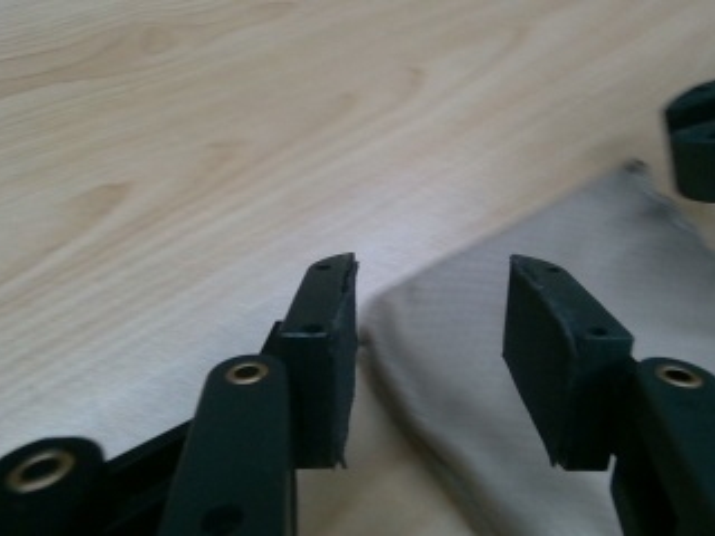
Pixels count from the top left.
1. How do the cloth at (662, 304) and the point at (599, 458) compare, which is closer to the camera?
The point at (599, 458)
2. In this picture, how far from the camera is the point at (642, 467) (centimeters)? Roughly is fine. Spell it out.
Six centimetres
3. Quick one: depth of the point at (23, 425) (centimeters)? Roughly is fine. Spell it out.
Eleven centimetres
